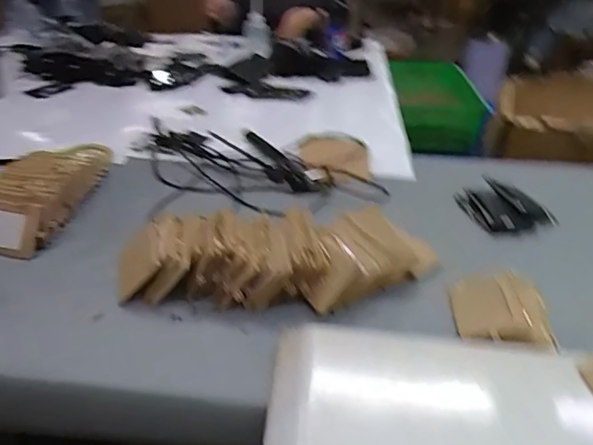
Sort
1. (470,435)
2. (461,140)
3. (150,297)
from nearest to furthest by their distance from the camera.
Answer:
1. (470,435)
2. (150,297)
3. (461,140)

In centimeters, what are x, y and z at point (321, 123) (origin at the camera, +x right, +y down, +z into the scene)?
(6.5, -26.4, 138.5)

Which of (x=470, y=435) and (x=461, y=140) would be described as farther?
(x=461, y=140)

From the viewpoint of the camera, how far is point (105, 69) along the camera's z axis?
3.864 feet

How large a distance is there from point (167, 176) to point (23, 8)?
0.62 m

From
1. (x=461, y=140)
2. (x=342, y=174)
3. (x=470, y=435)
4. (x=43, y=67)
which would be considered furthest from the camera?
(x=461, y=140)

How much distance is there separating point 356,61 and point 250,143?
553mm

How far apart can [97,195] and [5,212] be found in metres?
0.15

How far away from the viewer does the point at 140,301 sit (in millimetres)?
612

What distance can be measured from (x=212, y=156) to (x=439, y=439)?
0.66 meters

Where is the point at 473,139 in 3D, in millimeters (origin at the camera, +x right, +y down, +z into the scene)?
(639, -300, 1925)

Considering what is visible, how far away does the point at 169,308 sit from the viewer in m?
0.61

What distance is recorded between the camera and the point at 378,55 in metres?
1.44

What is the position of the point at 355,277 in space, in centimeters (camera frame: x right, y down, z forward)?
(6.8, 6.4, 60.4)

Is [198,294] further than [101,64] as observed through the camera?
No

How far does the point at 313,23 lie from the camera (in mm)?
1680

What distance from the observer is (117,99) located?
1.21 metres

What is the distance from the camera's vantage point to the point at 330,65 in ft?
4.49

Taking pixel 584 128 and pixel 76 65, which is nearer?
pixel 76 65

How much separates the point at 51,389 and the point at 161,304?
15.2cm

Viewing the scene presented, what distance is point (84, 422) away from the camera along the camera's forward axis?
0.54 meters

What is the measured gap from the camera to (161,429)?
531 millimetres

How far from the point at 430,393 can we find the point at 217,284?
269 mm
